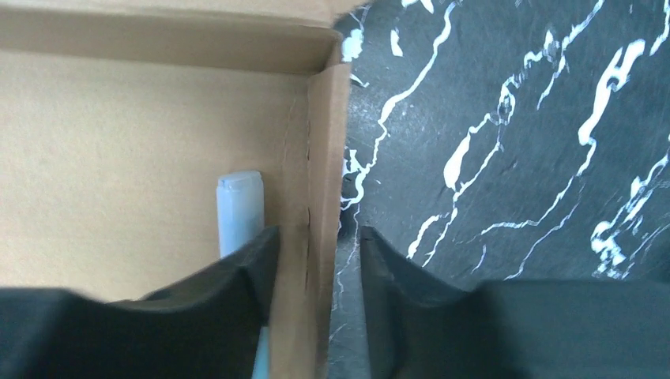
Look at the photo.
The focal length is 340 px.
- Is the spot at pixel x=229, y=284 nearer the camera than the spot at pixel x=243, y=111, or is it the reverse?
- The spot at pixel x=229, y=284
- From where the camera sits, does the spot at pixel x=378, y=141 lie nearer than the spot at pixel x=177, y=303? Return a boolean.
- False
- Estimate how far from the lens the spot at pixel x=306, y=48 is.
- 11.2 centimeters
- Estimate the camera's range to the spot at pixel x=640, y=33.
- 16.3 centimeters
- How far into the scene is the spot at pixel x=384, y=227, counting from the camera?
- 17.5 centimeters
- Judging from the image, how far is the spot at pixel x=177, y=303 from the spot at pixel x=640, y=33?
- 22.5 centimeters
